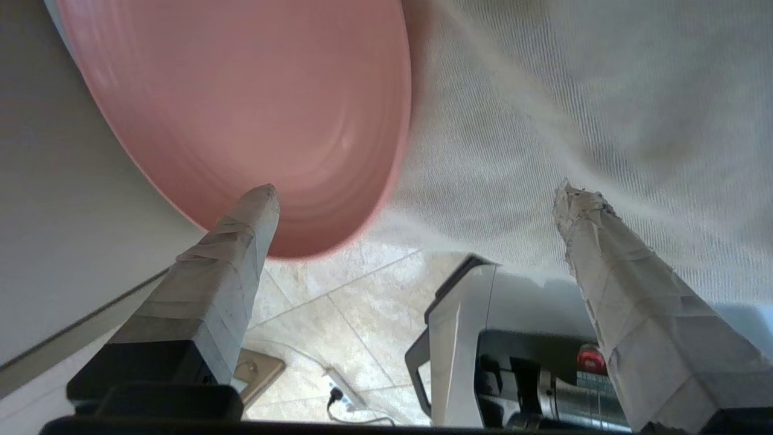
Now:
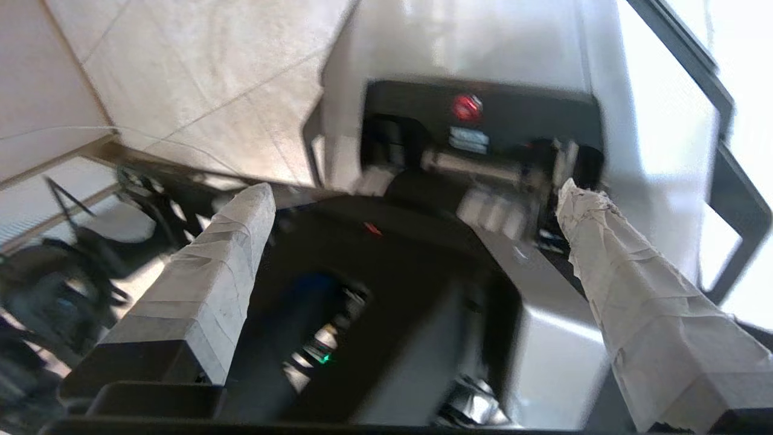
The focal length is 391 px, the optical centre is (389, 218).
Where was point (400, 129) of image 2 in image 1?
[512, 363]
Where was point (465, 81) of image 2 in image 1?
[585, 337]
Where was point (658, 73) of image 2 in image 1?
out of view
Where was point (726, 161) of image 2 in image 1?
out of view
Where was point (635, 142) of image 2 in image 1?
out of view
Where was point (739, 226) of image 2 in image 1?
out of view
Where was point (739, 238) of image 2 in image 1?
out of view
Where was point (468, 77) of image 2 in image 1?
[588, 335]
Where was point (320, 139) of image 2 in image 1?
[425, 367]
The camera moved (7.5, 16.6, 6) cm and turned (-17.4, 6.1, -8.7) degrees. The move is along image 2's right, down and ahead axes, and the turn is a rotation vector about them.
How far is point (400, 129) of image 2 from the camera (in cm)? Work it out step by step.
Same point in image 1: (512, 363)
Lens distortion: small
Without the rotation = (512, 363) rotated by (17.4, -6.1, 8.7) degrees = (448, 249)
Shift in y = 249 - 129 = 120 px
Pixels from centre = 249 - 218 = 31 px
Depth = (focal length * move down - pixels from centre * move ahead) / shift = (391 * 16.6 - 31 * 6) / 120 = (6490.6 - 186) / 120 = 6304.6 / 120 = 52.5 cm
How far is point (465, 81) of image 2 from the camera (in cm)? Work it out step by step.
Same point in image 1: (585, 337)
Lens distortion: small
Without the rotation = (585, 337) rotated by (17.4, -6.1, 8.7) degrees = (517, 235)
Shift in y = 235 - 81 = 154 px
Pixels from centre = 235 - 218 = 17 px
Depth = (focal length * move down - pixels from centre * move ahead) / shift = (391 * 16.6 - 17 * 6) / 154 = (6490.6 - 102) / 154 = 6388.6 / 154 = 41.5 cm
